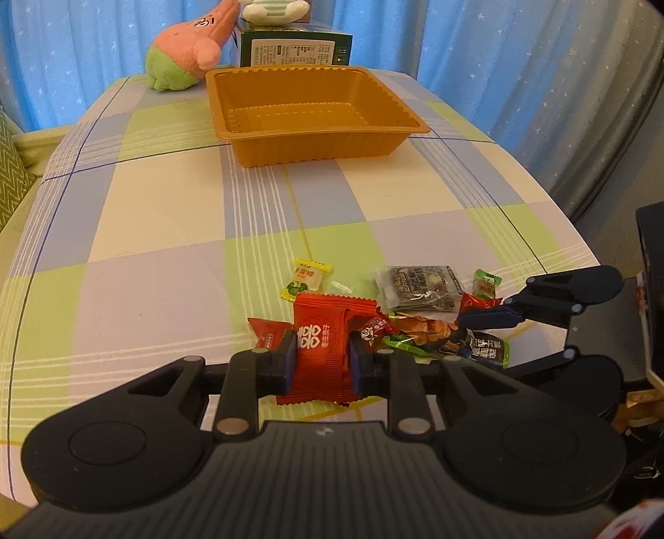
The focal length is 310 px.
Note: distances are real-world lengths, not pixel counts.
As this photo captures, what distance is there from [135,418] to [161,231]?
0.843 ft

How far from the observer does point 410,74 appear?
2.422ft

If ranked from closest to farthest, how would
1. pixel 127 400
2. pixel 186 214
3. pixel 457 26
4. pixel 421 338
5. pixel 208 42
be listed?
pixel 127 400
pixel 421 338
pixel 186 214
pixel 208 42
pixel 457 26

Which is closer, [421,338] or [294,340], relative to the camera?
[294,340]

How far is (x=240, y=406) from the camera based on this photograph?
68mm

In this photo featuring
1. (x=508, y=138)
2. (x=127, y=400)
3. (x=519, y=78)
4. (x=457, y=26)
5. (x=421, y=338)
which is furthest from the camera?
(x=508, y=138)

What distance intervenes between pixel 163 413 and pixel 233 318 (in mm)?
177

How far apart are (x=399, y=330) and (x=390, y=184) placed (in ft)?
0.682

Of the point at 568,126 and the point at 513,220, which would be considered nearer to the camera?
the point at 513,220

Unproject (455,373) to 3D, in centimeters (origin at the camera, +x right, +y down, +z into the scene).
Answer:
(4.0, 3.4, 8.4)

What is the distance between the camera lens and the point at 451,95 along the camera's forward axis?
834 mm

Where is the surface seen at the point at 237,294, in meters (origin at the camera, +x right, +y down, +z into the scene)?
(-0.071, 0.025, 0.246)

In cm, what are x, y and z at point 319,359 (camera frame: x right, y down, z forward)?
(-0.2, 4.3, 13.4)

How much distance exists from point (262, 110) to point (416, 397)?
0.471 m

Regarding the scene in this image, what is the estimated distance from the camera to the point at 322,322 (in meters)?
0.148

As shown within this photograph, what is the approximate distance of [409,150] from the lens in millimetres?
438

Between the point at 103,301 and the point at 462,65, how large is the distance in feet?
3.400

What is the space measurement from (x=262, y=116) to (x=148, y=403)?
0.449m

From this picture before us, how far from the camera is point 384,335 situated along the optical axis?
22.5 cm

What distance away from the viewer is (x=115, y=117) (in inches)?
15.95

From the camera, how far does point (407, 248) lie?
0.308 m

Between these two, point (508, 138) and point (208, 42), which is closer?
point (208, 42)

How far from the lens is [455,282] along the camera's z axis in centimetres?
26.0
